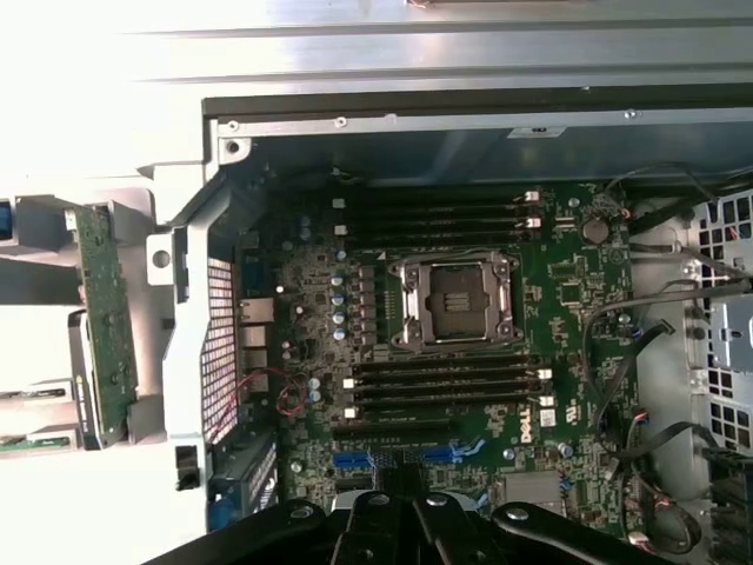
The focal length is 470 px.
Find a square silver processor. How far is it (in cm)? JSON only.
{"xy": [455, 294], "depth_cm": 36.0}
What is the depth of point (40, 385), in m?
0.345
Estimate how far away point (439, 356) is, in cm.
36.0
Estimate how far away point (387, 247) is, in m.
0.362
